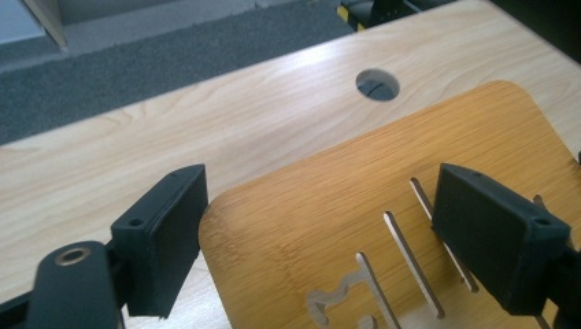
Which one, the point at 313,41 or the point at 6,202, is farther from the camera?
the point at 313,41

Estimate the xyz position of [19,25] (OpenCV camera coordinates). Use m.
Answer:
(-0.960, -0.492, 1.047)

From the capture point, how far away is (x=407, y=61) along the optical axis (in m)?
0.351

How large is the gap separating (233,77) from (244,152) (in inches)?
3.87

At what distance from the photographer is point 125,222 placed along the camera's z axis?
0.063 metres

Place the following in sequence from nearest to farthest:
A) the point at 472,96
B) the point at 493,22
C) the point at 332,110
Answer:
the point at 472,96 → the point at 332,110 → the point at 493,22

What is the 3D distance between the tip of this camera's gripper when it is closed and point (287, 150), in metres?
0.169

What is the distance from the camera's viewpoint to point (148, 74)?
3.656ft

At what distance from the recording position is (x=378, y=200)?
91 mm

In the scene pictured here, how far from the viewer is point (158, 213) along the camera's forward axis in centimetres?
6.7

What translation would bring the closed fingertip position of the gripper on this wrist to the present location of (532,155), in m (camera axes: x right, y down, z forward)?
(0.085, -0.011, 0.002)

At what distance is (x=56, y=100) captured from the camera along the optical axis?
3.380 ft

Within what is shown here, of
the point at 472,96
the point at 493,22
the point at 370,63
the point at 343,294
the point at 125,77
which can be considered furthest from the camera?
the point at 125,77

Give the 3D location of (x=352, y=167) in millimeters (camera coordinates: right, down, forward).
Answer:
(19, 1, 93)

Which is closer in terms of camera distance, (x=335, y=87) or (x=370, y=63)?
(x=335, y=87)

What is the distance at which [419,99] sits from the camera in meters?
0.321

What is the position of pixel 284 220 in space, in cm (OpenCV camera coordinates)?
(-0.2, 1.6, 8.7)

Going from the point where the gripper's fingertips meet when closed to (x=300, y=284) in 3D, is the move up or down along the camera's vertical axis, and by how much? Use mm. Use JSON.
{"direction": "down", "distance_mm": 26}

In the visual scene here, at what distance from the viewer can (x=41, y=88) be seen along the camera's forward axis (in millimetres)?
1054

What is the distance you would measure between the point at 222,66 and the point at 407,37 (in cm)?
91.4

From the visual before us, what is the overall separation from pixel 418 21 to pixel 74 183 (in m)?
0.433

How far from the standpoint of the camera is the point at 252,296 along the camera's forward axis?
8.0cm

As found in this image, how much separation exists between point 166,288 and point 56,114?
1226 mm

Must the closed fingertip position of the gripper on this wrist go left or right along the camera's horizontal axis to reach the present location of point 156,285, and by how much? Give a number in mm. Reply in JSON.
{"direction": "left", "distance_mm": 39}

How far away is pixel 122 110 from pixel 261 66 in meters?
0.151

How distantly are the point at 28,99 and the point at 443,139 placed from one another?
53.44 inches

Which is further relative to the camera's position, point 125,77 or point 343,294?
point 125,77
